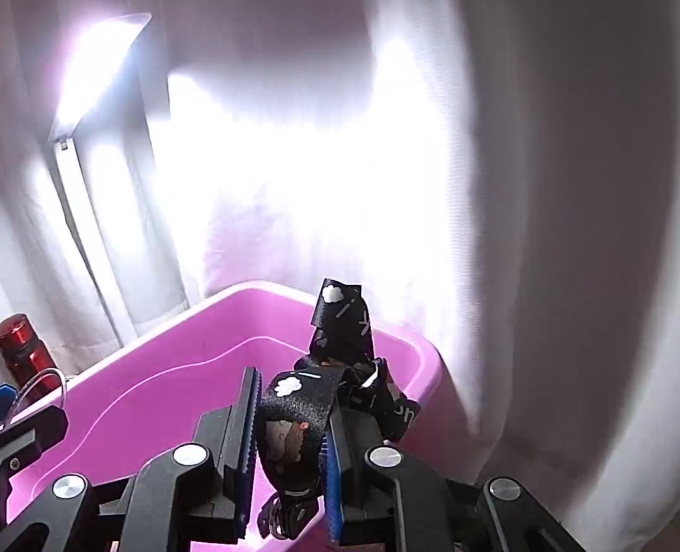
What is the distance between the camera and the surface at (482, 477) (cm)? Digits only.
37.1

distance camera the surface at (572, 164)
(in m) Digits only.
0.203

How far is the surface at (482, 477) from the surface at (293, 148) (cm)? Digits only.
39.9

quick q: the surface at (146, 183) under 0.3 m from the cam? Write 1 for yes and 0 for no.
0

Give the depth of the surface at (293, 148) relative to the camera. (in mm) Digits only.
359

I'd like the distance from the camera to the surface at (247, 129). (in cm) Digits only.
34.4

